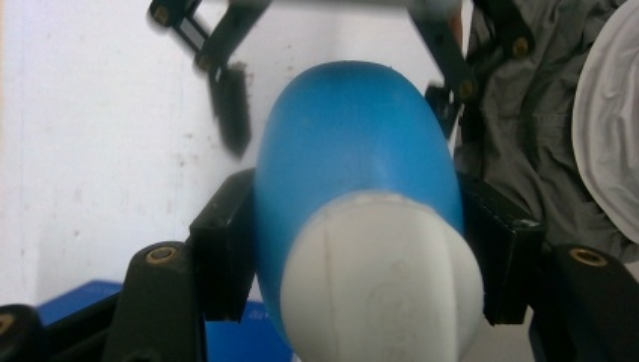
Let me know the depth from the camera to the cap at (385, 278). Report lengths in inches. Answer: ~2.2 inches
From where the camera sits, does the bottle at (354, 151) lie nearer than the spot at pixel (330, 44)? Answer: Yep
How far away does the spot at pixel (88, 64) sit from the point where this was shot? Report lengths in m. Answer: ~0.354 meters
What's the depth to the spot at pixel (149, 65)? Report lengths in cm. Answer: ~35.2 centimeters
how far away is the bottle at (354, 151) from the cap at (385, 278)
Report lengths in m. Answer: ~0.032 meters
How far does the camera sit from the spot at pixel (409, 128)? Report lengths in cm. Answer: ~8.4 centimeters
